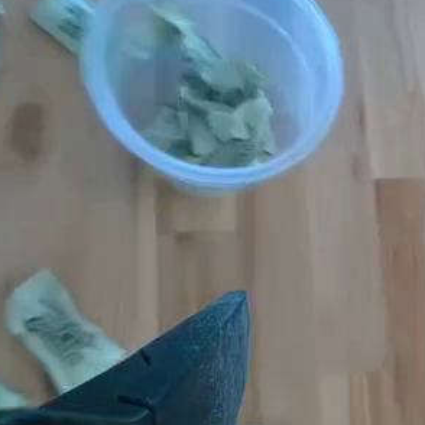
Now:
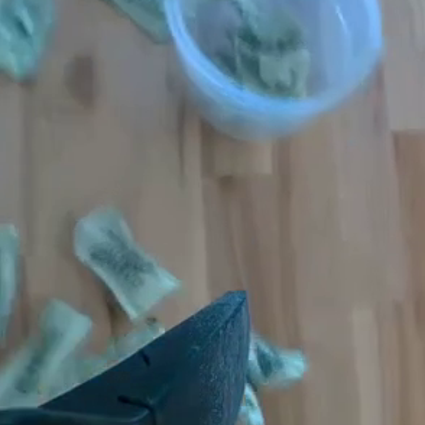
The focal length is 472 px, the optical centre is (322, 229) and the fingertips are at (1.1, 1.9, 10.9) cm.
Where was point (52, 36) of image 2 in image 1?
out of view
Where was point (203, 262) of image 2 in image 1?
[154, 330]
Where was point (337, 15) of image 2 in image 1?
[298, 57]
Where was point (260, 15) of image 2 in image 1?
[214, 61]
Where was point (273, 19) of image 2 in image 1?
[228, 66]
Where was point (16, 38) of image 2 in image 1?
out of view
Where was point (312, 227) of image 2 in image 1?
[279, 289]
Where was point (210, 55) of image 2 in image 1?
[149, 118]
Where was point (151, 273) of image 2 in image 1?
[92, 347]
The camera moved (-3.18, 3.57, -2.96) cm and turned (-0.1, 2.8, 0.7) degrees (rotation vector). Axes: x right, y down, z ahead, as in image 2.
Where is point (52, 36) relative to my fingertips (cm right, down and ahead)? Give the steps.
Match in image 1: out of view, so can't triangulate
Depth ≈ 26.8 cm
Right of the camera ≈ -15.5 cm
Down from the camera ≈ -11.1 cm
Offset = (right, down, depth) - fingertips = (-15.5, -11.1, 26.8) - (1.1, 1.9, 10.9) = (-16.6, -13.0, 15.9) cm
Between the fingers? no
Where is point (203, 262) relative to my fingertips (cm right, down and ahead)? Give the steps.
Match in image 1: (154, 330)
Lens distortion: small
Corrected for the turn = (154, 330) rotated by (0.1, -2.8, -0.7) degrees = (129, 333)
Disparity in x = 129 - 203 = -74 px
Pixels from centre = 129 - 322 = -193 px
Depth = (focal length × move right - pixels from centre × move ahead) / disparity = (472 × (-3.18) - (-193) × (-2.96)) / (-74) = (-1500.96 - 571.28) / (-74) = -2072.24 / (-74) = 28.0 cm
Right of the camera = (x - centre x) × depth / focal length = (203 - 322) × 28.0 / 472 = -7.1 cm
Down from the camera = (y - centre y) × depth / focal length = (262 - 229) × 28.0 / 472 = 2.0 cm
Offset = (right, down, depth) - fingertips = (-7.1, 2.0, 28.0) - (1.1, 1.9, 10.9) = (-8.2, 0.1, 17.1) cm
Between the fingers? no
